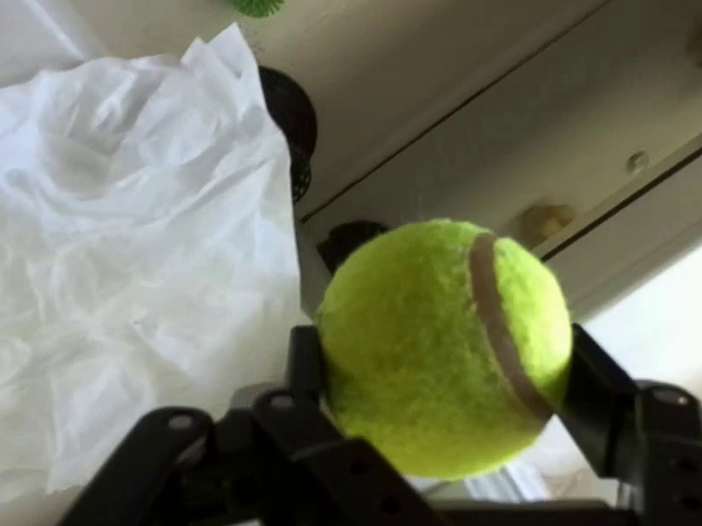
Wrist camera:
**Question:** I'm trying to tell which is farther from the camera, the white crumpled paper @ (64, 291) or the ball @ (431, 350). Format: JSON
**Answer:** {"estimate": "white crumpled paper"}

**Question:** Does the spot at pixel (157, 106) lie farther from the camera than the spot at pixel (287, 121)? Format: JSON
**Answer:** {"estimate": false}

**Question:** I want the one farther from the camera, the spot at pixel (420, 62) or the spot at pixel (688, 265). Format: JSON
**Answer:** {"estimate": "spot at pixel (420, 62)"}

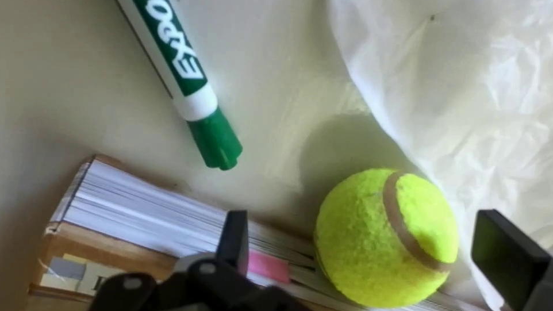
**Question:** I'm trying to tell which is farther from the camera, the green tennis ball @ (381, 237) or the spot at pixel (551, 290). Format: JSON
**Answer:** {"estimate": "green tennis ball @ (381, 237)"}

